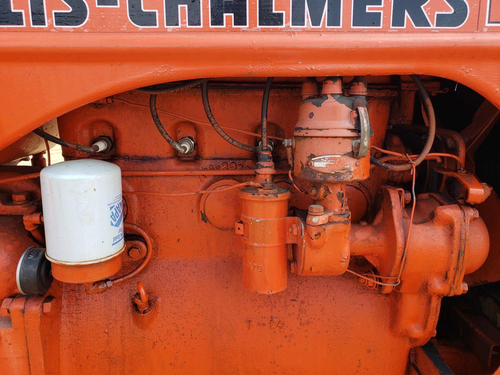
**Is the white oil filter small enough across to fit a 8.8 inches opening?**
yes

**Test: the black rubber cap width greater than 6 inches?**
no

